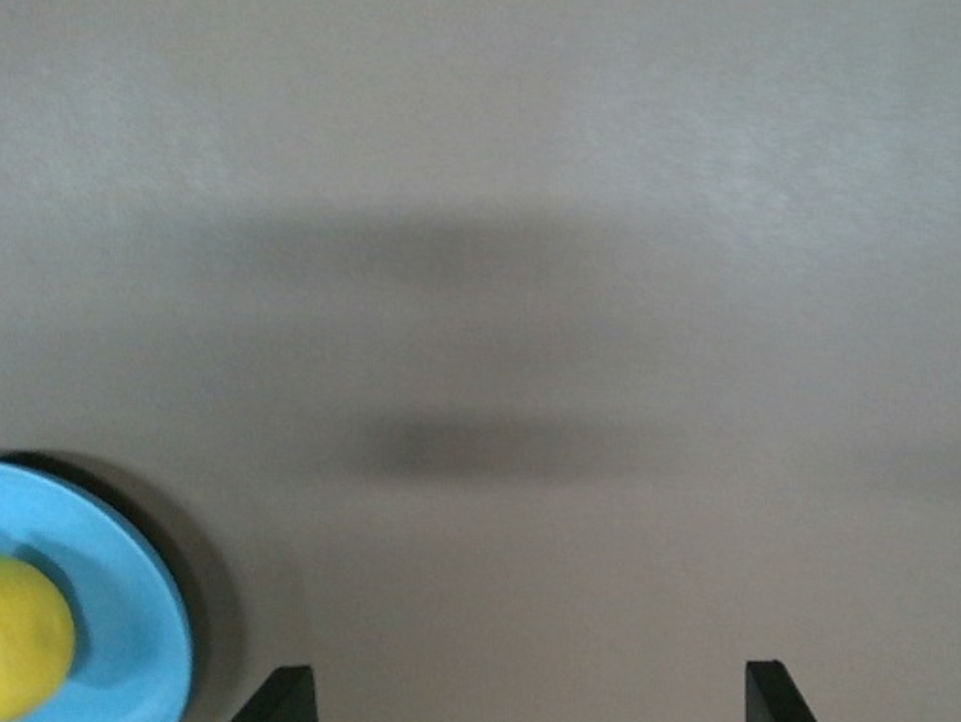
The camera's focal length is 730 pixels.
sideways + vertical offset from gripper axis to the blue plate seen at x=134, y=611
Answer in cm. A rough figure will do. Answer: 23 cm left; 8 cm down.
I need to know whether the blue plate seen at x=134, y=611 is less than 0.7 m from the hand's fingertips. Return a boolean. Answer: True
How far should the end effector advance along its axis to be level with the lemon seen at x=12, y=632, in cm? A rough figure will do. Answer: 19 cm.
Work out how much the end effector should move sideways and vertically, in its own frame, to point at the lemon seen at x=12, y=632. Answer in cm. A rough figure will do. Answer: 27 cm left; 7 cm down.
